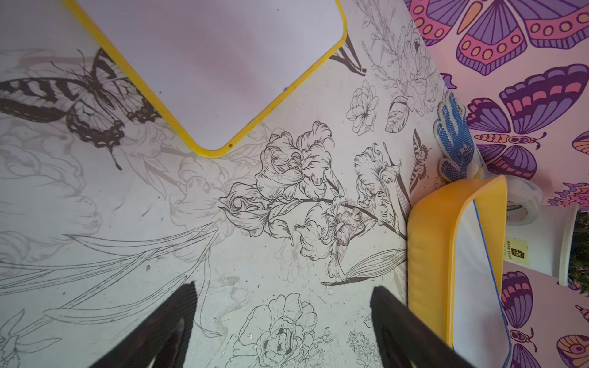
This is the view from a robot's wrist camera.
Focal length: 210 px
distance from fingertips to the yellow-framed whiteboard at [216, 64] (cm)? approximately 16.4 centimetres
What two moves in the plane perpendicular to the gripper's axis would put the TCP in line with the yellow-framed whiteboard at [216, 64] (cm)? left by 5.5 centimetres, up by 9.1 centimetres
